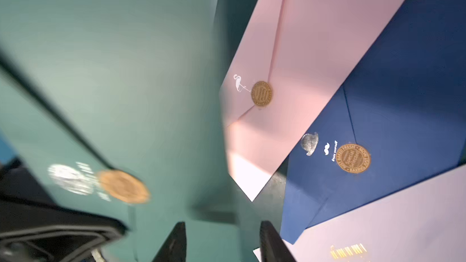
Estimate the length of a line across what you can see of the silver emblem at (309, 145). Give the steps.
Real span ~ 2.1 cm
Edges: (309, 133), (309, 155)
Apparent span = 155 - 133 = 22 px
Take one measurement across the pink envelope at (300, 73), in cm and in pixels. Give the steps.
Real span ~ 10.8 cm
Edges: (245, 31), (331, 96)
Apparent span = sqrt((331 - 245)**2 + (96 - 31)**2) = 108 px
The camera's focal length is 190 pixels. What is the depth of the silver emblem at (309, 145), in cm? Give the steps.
Distance from the camera = focal length * real span / apparent span = 190 * 2.1 / 22 = 18.1 cm
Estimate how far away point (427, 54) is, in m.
0.127
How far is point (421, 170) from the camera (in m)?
0.138
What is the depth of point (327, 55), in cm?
16.4
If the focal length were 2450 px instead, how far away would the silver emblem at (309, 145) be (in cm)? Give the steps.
Distance from the camera = focal length * real span / apparent span = 2450 * 2.1 / 22 = 233.9 cm
